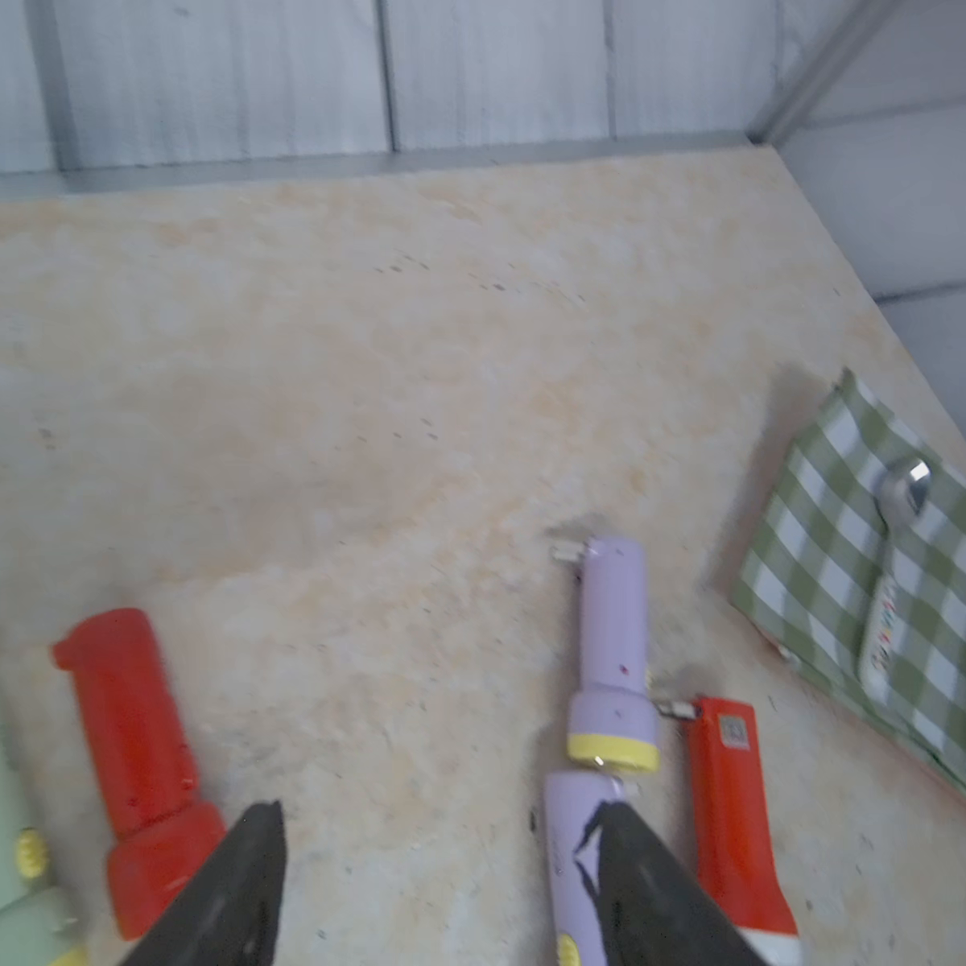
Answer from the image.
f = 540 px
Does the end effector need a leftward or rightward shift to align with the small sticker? Right.
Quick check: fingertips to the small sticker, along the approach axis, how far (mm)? About 151 mm.
